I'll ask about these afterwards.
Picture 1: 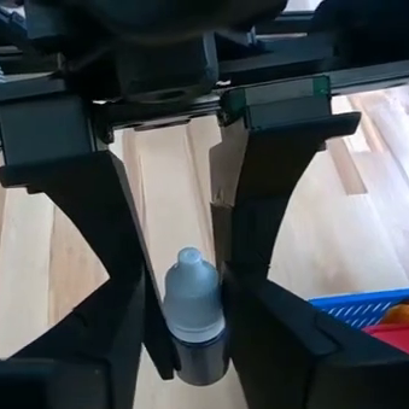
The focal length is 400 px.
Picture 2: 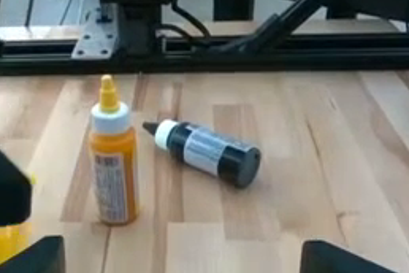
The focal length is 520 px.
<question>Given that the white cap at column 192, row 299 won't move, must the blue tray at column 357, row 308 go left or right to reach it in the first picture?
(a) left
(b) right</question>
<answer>a</answer>
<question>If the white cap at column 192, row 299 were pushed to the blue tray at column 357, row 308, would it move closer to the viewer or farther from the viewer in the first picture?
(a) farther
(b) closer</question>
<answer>a</answer>
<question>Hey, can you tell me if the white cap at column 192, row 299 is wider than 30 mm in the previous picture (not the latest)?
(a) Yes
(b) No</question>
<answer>b</answer>
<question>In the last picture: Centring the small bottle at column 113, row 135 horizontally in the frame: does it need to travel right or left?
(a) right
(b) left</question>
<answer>a</answer>
